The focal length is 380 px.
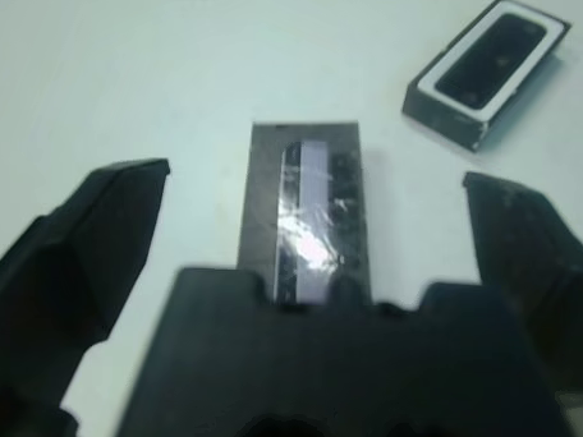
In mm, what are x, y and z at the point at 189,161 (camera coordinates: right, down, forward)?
(-59, -33, 224)

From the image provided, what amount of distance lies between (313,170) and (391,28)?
0.164 metres

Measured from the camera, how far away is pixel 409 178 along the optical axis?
0.206 metres

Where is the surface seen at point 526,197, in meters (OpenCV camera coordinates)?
(0.056, -0.005, 0.087)

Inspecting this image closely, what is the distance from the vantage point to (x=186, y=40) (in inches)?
10.86

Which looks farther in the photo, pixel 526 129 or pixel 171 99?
pixel 171 99

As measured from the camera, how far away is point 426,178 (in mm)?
204

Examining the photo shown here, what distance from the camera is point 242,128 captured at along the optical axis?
23.3 cm

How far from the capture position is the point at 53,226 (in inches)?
3.09

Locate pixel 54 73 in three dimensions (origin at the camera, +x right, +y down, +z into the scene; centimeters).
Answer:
(-16.4, -10.1, 27.0)

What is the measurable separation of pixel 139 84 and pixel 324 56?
0.126 meters

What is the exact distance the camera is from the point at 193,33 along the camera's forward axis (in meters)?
0.278

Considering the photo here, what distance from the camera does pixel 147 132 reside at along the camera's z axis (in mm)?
238

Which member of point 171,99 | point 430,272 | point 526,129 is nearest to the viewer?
point 430,272

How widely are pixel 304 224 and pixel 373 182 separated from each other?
0.066m

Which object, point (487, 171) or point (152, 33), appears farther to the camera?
point (152, 33)

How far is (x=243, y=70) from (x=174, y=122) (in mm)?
60

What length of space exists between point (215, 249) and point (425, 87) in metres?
0.145

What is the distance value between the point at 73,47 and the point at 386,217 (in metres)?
0.257

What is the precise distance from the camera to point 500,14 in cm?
23.1

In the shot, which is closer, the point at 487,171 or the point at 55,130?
the point at 487,171

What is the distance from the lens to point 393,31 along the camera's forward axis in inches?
10.45

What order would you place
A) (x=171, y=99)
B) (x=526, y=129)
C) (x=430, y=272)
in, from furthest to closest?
(x=171, y=99) > (x=526, y=129) > (x=430, y=272)
